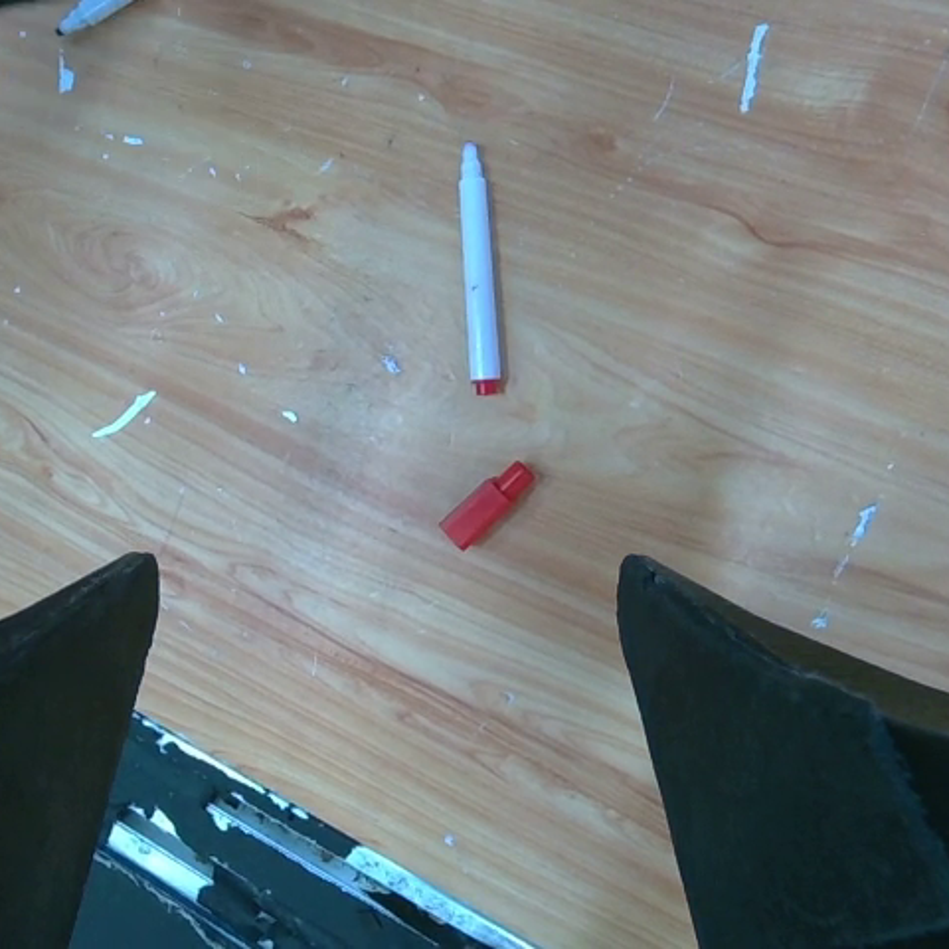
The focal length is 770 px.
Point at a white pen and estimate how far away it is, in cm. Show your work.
Position in the image: (473, 198)
Edge pixels: (471, 143), (487, 393)
Apparent span = √((487 − 471)² + (393 − 143)²) = 251 px
Real span ≈ 8.3 cm
Depth = focal length × real span / apparent span = 770 × 8.3 / 251 = 25.5 cm
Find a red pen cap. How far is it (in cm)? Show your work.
Position in the image: (487, 505)
Edge pixels: (452, 538), (528, 468)
Apparent span = √((528 − 452)² + (538 − 468)²) = 103 px
Real span ≈ 3.4 cm
Depth = focal length × real span / apparent span = 770 × 3.4 / 103 = 25.4 cm
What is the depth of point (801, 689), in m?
0.084
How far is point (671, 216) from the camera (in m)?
0.242
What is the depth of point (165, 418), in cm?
29.9
